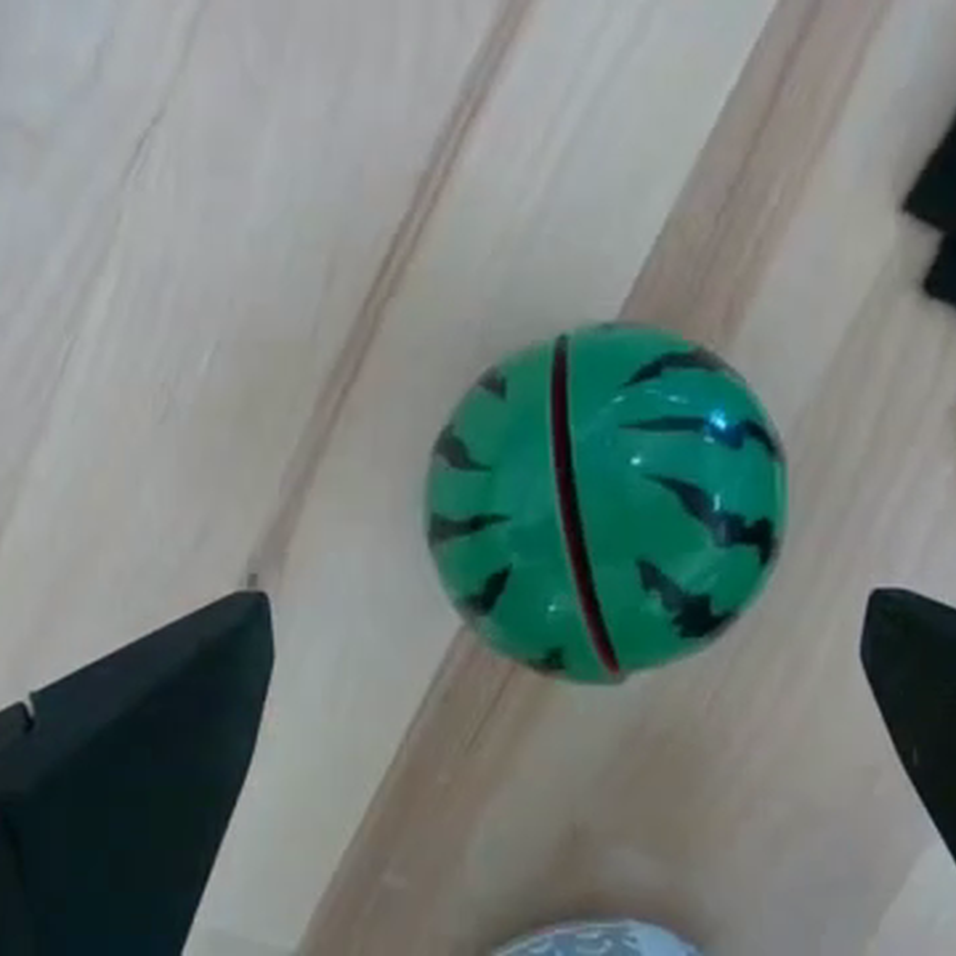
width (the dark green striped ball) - 6 cm
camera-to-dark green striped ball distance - 12 cm
